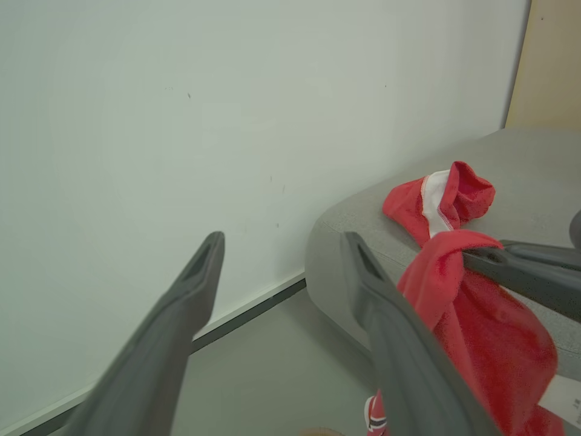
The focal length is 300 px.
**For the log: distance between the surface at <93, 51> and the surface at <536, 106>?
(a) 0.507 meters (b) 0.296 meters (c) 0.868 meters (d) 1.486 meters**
d

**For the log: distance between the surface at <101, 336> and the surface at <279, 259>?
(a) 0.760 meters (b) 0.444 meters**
b

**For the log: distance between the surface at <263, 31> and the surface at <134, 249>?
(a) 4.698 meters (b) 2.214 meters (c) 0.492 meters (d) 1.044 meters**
c

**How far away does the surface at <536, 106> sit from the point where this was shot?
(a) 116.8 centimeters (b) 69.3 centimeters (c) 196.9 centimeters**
a

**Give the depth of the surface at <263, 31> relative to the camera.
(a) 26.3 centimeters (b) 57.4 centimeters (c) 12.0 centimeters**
b

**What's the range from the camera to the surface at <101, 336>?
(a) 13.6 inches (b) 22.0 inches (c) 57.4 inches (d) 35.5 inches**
b

